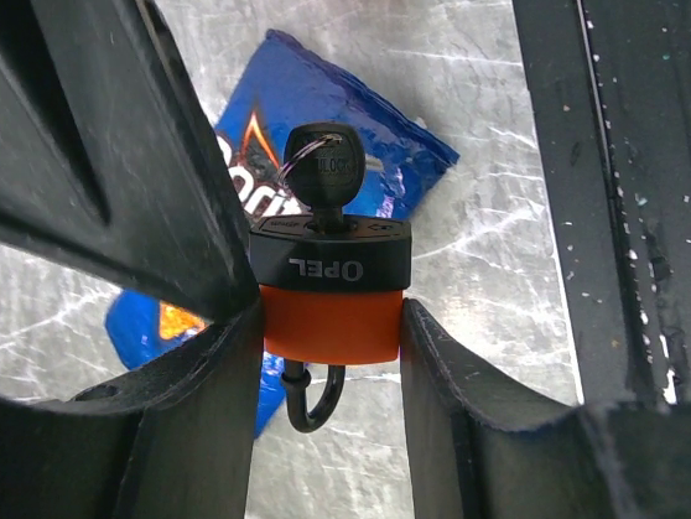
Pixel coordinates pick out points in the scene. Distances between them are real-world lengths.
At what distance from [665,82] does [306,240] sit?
0.262m

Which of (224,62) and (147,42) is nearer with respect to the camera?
(147,42)

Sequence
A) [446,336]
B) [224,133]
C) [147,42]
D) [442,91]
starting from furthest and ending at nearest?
1. [224,133]
2. [442,91]
3. [446,336]
4. [147,42]

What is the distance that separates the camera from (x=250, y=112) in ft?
1.118

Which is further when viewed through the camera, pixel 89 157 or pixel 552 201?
pixel 552 201

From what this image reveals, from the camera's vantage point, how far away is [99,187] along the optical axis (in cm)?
9.8

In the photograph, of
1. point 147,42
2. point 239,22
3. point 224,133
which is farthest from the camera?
point 239,22

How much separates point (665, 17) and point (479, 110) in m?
0.114

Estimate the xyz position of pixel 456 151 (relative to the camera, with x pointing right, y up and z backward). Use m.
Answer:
(0.067, 0.065, -0.290)

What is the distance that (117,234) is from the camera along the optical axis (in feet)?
0.334

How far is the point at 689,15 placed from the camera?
266 mm

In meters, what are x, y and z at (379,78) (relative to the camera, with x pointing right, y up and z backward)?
(0.024, 0.128, -0.340)

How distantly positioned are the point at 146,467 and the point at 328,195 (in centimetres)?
8.7

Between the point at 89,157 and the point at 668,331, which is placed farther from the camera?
the point at 668,331

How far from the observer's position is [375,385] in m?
0.354

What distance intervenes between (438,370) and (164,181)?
0.067 meters

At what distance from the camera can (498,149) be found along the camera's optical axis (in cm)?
31.2

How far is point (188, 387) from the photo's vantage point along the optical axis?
0.265ft

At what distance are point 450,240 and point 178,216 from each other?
0.812 ft

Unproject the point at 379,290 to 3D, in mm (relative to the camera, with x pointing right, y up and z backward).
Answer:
(10, -9, -136)

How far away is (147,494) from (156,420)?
10 millimetres

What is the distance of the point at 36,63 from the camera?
87 mm

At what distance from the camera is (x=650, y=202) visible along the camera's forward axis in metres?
0.280
